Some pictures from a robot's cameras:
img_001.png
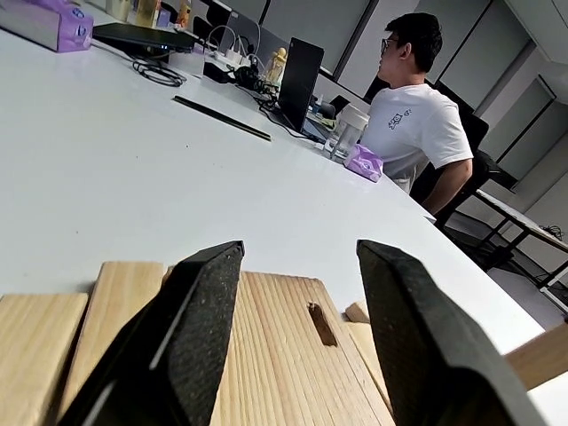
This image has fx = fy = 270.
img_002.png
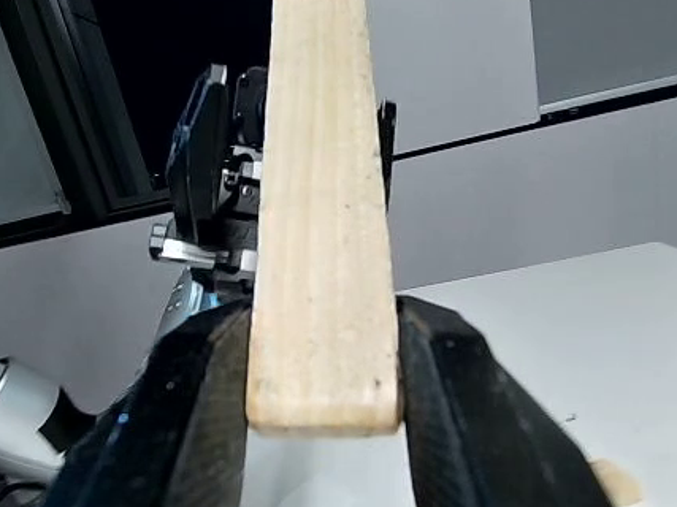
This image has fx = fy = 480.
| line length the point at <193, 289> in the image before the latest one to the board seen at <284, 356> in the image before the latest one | 12.5 centimeters |
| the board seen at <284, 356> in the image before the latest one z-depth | 17.0 centimeters |
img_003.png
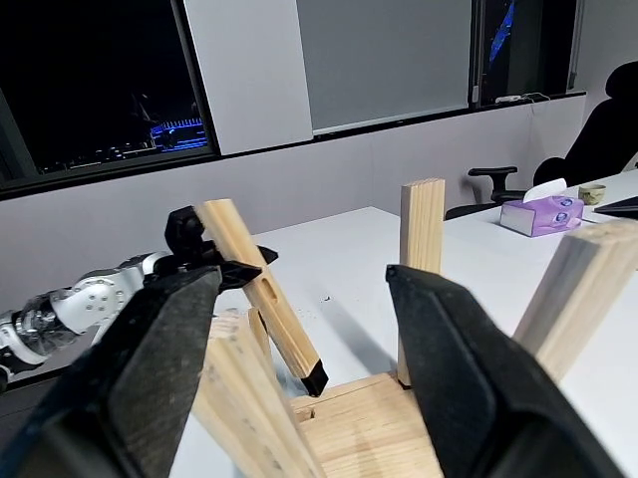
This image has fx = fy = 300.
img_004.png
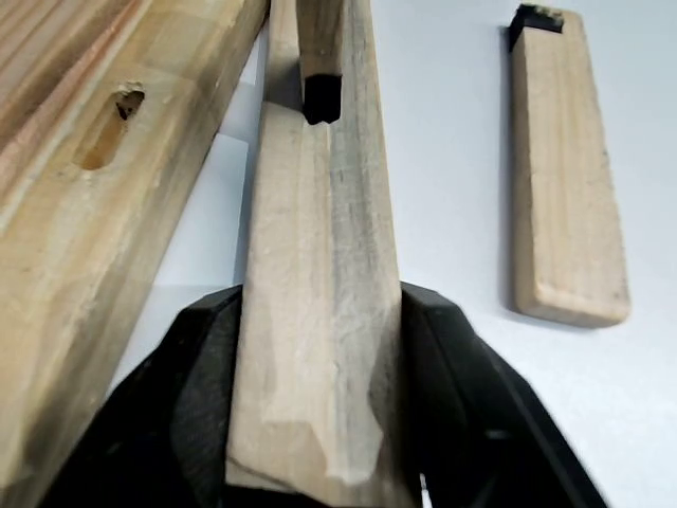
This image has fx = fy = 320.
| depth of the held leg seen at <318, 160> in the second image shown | 11.4 centimeters |
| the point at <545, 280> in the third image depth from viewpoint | 15.3 centimeters |
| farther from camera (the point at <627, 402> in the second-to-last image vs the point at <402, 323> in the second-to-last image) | the point at <627, 402> in the second-to-last image |
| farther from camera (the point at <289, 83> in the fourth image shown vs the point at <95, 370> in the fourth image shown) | the point at <289, 83> in the fourth image shown |
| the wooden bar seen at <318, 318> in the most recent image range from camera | 8.3 centimeters |
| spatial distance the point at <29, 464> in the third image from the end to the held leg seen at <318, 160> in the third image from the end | 33.3 centimeters |
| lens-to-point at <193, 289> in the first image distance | 6.4 centimeters |
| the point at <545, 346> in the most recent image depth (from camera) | 10.4 centimeters |
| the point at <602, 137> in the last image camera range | 12.3 centimeters |
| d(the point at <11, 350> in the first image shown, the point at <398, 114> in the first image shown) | 116.0 centimeters |
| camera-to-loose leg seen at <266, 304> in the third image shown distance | 29.9 centimeters |
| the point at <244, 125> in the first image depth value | 63.8 centimeters |
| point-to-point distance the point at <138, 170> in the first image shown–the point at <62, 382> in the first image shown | 22.9 centimeters |
